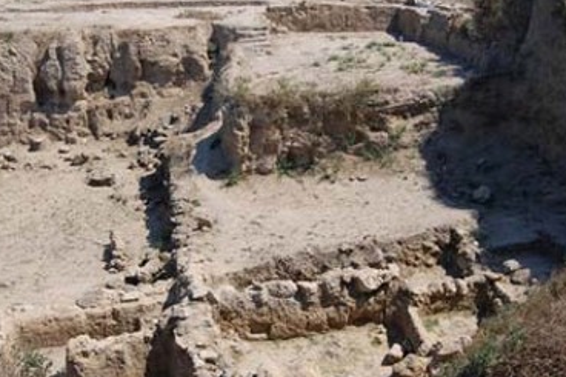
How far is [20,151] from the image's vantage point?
19.9m

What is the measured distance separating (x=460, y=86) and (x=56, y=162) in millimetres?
9500

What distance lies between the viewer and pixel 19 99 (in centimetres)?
2025

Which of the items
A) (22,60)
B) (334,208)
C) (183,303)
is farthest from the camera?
(22,60)

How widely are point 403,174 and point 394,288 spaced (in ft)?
13.9

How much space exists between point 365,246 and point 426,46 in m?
9.83

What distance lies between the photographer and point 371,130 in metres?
15.9

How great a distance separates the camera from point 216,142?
16730 mm

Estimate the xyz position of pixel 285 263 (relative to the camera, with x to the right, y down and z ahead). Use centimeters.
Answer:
(3, 112, 1208)

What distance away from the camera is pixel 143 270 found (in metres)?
12.8

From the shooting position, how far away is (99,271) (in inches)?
535

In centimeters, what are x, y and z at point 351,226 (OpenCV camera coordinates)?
(111, 62, 1319)

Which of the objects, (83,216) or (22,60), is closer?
(83,216)

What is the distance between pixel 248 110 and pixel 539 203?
5608mm

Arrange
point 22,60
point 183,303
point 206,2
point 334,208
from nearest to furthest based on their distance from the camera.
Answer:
point 183,303 < point 334,208 < point 22,60 < point 206,2

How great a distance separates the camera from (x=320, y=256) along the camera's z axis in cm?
1218

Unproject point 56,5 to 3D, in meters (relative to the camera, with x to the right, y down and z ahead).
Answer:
(-7.54, -6.09, 27.09)

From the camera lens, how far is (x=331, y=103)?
15.8m

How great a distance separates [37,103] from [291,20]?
25.0 ft

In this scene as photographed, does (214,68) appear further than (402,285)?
Yes

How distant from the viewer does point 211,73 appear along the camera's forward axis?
21052mm

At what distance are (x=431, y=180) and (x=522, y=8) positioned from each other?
510cm

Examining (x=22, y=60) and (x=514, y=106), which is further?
(x=22, y=60)
